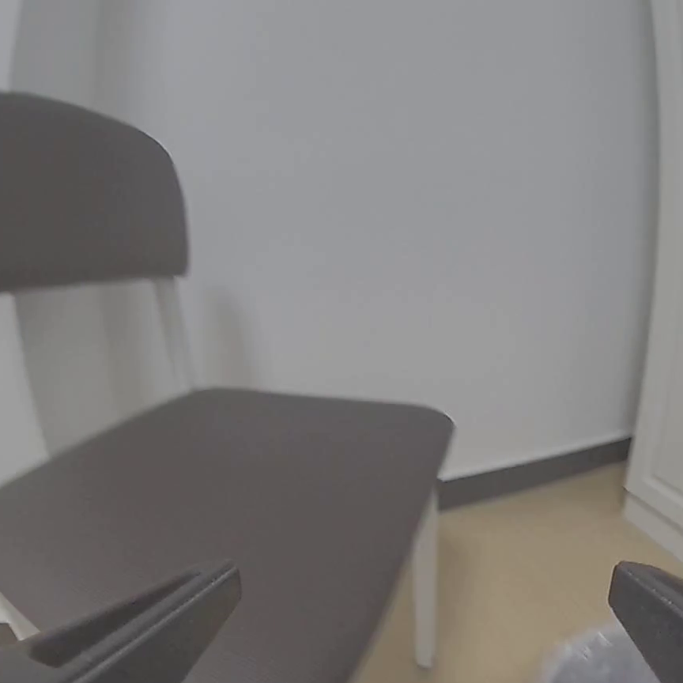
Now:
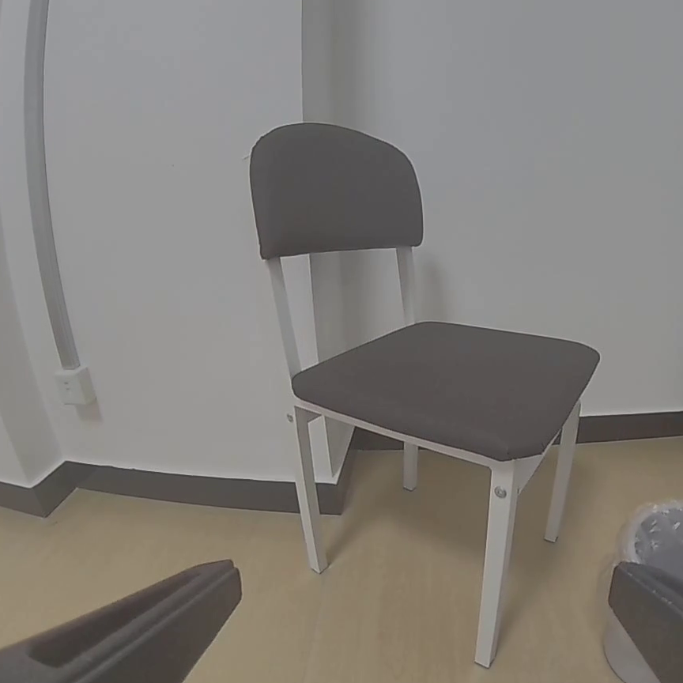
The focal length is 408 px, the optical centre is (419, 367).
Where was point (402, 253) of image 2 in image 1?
[163, 288]
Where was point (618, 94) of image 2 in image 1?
[465, 80]
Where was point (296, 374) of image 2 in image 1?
out of view
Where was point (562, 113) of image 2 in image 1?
[394, 101]
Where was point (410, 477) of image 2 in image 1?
hidden
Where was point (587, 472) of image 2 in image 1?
[458, 551]
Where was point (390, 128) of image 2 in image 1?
[167, 123]
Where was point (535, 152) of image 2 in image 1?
[359, 149]
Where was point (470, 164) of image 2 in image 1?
[273, 167]
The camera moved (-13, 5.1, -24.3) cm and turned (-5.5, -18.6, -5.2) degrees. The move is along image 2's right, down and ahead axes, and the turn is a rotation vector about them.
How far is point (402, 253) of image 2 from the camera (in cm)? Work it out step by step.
Match in image 1: (163, 288)
Lens distortion: too large to triangulate
Estimated depth ≈ 81.4 cm
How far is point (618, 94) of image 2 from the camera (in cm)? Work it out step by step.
Match in image 1: (465, 80)
Lens distortion: too large to triangulate
Estimated depth ≈ 83.5 cm
